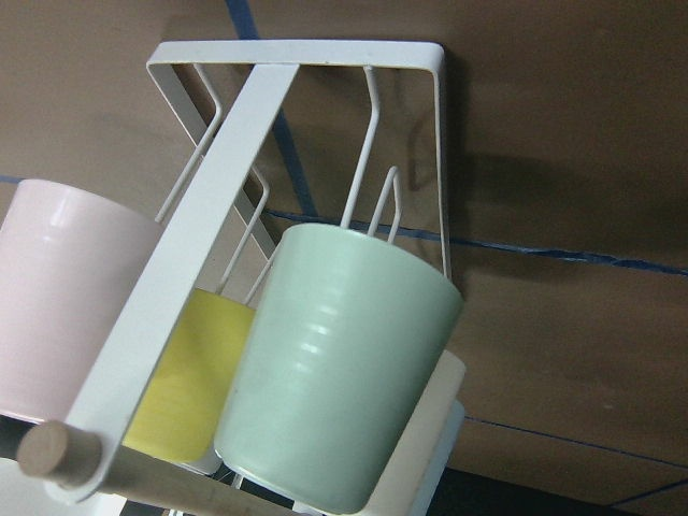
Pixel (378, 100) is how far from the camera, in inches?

Looks like 8 inches.

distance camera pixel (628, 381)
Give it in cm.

Estimated at 41 centimeters.

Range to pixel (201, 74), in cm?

22 centimeters or so.

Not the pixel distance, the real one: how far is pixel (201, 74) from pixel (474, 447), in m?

~0.70 meters

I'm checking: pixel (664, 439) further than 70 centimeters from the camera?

no

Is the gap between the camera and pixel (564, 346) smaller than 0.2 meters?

no

